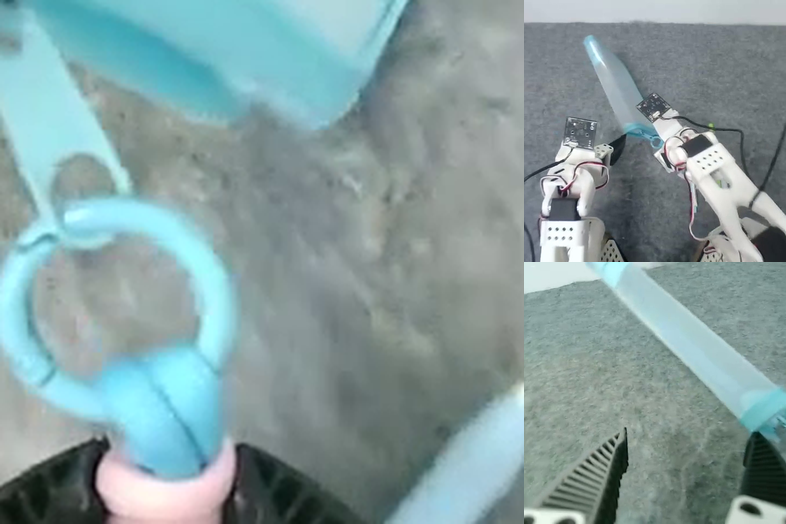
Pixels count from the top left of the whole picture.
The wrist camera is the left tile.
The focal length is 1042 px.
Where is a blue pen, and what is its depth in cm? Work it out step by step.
Location: (469, 455)
Edge pixels: (447, 444), (507, 495)
Size in pixels = sqrt((507 - 447)^2 + (495 - 444)^2) = 79 px
Actual size: about 1.3 cm
Distance = focal length * actual size / size in pixels = 1042 * 1.3 / 79 = 17.1 cm
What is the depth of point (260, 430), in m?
0.17
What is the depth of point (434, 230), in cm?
17.3
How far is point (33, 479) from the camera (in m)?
0.12
